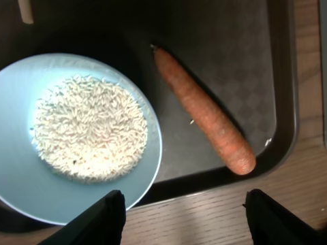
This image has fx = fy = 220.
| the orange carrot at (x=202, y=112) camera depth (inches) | 7 |
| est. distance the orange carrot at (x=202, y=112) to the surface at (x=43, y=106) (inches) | 5 |
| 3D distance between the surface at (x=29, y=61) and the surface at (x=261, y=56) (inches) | 7 |
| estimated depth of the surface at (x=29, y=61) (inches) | 5 |
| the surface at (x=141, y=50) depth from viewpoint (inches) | 7 |
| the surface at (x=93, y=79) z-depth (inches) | 7 |
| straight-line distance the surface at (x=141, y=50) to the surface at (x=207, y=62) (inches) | 2 |
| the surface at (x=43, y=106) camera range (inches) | 7 |
